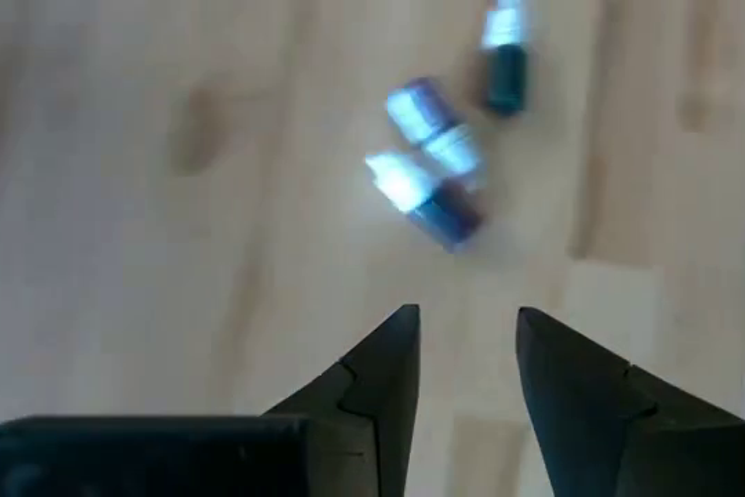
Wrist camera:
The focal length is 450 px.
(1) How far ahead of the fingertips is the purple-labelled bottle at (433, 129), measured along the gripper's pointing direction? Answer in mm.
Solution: Approx. 80 mm.
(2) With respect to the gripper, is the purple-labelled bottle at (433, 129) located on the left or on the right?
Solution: Left, no doubt.
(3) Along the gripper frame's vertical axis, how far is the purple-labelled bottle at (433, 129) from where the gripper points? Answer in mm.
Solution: Move 41 mm up.
